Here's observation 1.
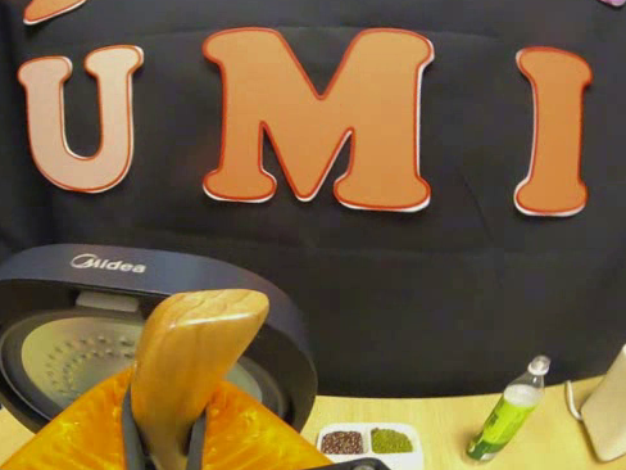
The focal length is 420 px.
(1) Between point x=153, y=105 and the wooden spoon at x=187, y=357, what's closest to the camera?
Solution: The wooden spoon at x=187, y=357 is closest.
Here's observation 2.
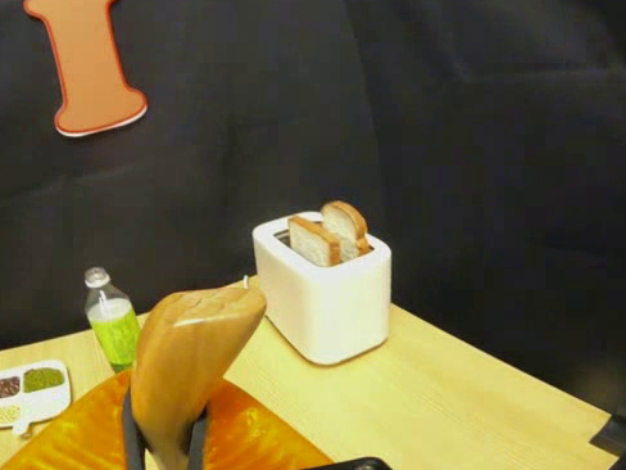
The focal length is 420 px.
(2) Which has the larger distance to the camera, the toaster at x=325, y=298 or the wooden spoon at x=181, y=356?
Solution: Farther: the toaster
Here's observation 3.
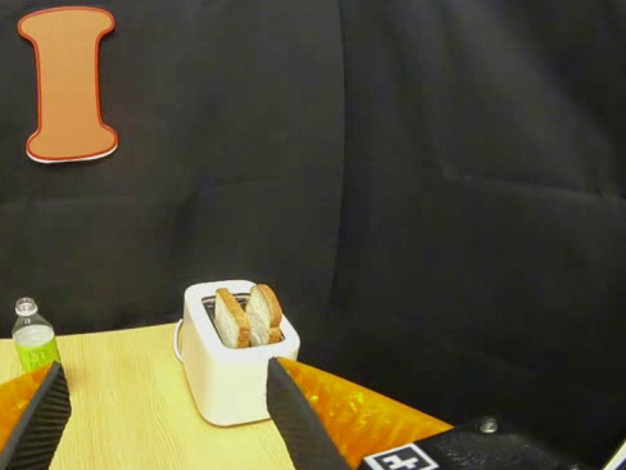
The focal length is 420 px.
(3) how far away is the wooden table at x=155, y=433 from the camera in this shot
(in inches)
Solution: The wooden table at x=155, y=433 sits about 18.8 in away.
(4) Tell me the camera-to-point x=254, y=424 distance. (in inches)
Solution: It's roughly 20.6 in from the lens.
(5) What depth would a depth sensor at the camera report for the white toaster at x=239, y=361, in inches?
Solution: 17.9 in.
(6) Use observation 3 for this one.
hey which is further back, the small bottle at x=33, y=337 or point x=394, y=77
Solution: Point x=394, y=77 is more distant.
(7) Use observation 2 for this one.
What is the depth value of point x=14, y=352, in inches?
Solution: About 22.9 in.
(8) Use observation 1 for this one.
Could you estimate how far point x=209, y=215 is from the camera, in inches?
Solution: That's 28.3 in.
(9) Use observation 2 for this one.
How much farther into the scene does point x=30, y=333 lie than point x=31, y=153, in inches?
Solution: Point x=30, y=333 is farther by 3.7 in.
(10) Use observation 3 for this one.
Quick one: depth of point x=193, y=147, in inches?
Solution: It's roughly 28.7 in from the lens.
